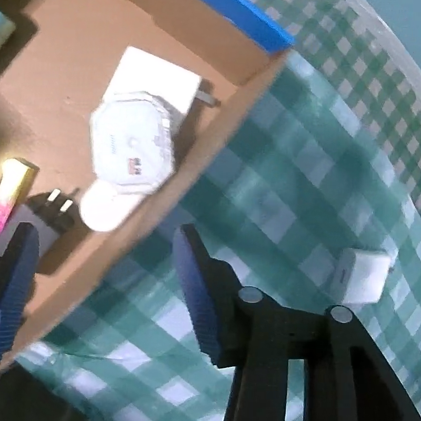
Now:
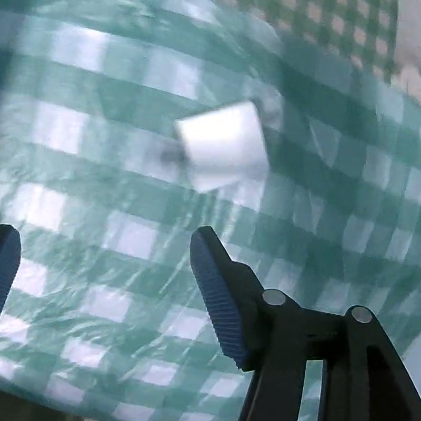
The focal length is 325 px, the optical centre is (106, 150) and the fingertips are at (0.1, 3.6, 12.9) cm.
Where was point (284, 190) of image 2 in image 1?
[367, 316]
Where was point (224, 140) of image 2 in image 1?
[365, 279]
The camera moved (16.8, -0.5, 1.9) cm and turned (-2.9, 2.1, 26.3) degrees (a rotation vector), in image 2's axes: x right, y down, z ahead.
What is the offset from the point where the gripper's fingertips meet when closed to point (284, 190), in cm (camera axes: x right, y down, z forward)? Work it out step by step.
Match in image 1: (367, 316)
Lens distortion: too large to triangulate
Depth ≈ 20.8 cm
Right of the camera ≈ 12.9 cm
Down from the camera ≈ 2.8 cm
Offset = (right, down, depth) - fingertips = (12.9, 2.8, 20.8) - (0.1, 3.6, 12.9) = (12.8, -0.8, 7.9) cm
Between the fingers? no
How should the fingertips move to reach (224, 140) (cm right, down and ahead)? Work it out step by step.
Match in image 1: (365, 279)
Lens distortion: too large to triangulate
Depth ≈ 18.5 cm
Right of the camera ≈ 7.1 cm
Down from the camera ≈ -0.6 cm
Offset = (right, down, depth) - fingertips = (7.1, -0.6, 18.5) - (0.1, 3.6, 12.9) = (7.0, -4.2, 5.6) cm
Between the fingers? no
